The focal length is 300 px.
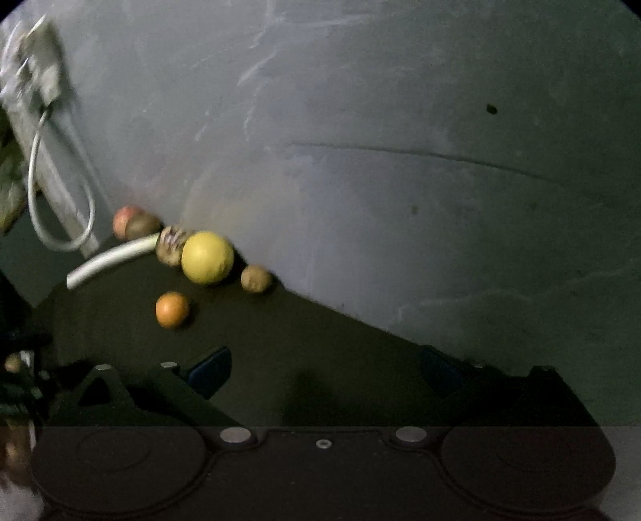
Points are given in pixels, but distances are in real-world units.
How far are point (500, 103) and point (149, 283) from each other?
41.1 cm

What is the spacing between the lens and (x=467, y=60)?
83mm

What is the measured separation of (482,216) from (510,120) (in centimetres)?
5.0

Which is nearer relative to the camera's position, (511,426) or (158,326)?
(511,426)

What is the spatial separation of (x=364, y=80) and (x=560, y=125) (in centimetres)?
8.6

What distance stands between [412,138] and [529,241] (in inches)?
2.87

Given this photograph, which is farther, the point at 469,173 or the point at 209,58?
the point at 209,58

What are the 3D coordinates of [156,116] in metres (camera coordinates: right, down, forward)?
(-0.169, -0.159, 0.236)

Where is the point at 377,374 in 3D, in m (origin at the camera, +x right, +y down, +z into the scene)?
(0.039, 0.073, 0.209)

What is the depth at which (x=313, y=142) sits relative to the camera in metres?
0.157

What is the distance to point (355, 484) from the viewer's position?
0.041 m

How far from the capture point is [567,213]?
0.095 metres

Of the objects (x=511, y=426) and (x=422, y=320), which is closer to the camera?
(x=511, y=426)

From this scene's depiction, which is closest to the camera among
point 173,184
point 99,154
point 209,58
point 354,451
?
point 354,451

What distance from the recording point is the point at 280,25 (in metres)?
0.111

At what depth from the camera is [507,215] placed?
11.7 centimetres

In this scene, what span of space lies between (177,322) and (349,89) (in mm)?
254

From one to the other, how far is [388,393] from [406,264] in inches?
3.59

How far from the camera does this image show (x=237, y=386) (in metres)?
0.223

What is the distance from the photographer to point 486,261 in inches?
5.56

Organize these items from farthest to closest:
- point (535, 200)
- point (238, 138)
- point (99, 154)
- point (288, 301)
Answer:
point (99, 154) → point (288, 301) → point (238, 138) → point (535, 200)

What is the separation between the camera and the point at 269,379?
0.730ft

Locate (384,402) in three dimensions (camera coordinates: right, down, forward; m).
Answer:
(0.042, 0.088, 0.192)
